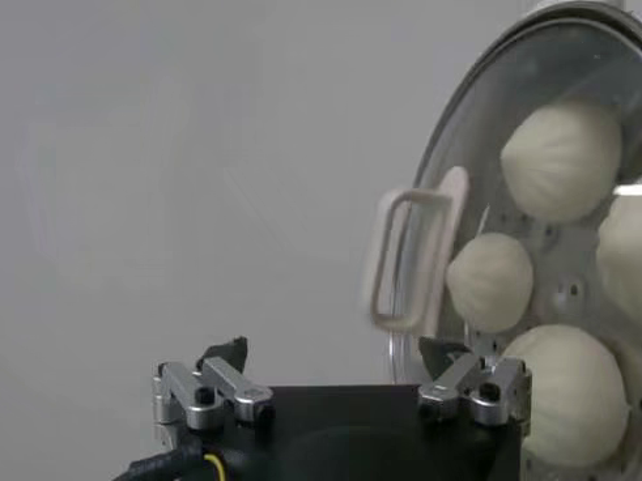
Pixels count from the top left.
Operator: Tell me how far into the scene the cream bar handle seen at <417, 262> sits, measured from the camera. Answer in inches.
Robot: Around 15 inches
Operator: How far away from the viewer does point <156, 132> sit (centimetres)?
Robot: Around 55 centimetres
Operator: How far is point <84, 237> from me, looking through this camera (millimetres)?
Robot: Around 549 millimetres
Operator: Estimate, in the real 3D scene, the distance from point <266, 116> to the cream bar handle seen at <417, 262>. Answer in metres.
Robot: Around 0.31 metres
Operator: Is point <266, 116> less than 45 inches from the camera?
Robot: Yes
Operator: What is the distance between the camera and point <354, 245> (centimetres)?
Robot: Around 59 centimetres
